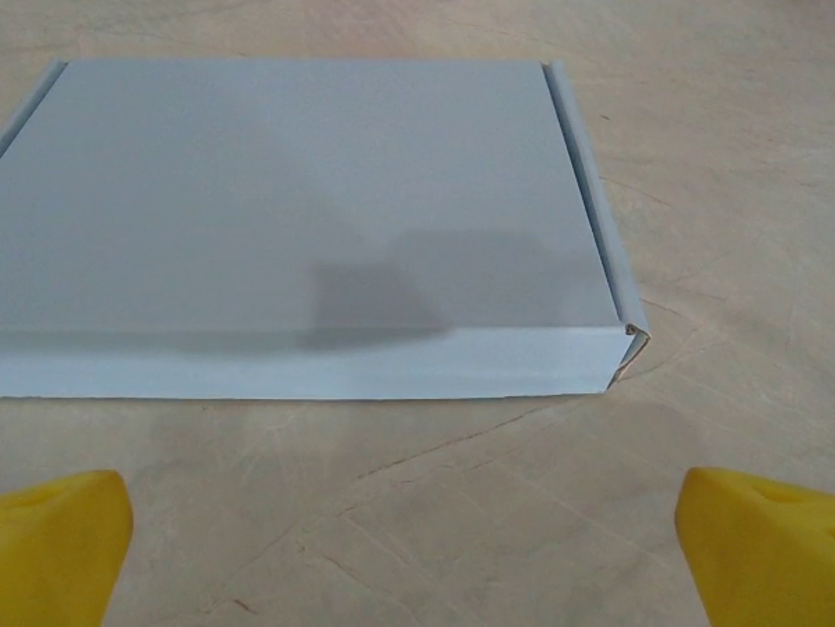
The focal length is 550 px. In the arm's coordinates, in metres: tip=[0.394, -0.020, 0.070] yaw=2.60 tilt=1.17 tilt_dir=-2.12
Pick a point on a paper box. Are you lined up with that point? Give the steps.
Paper box: at (281, 210)
Spot straight below the gripper: (396, 578)
Error right in the image ≈ -0.036 m
Error up in the image ≈ 0.093 m
Image right, in the arm's axes = (cos(yaw), sin(yaw)) = (cos(2.60), sin(2.60)) = (-0.857, 0.516)
Image up, in the arm's axes = (-sin(yaw), cos(yaw)) = (-0.516, -0.857)
Move = error right * image right + error up * image up = -0.036 * (-0.857, 0.516) + 0.093 * (-0.516, -0.857) = (-0.017, -0.098) m
Goal = tip + move = (0.394, -0.020) + (-0.017, -0.098) = (0.377, -0.118) m
Distance to move = sqrt((-0.017)^2 + (-0.098)^2) = 0.099 m
Lined up (within 0.02 m)? 0.099 >= 0.02, so no
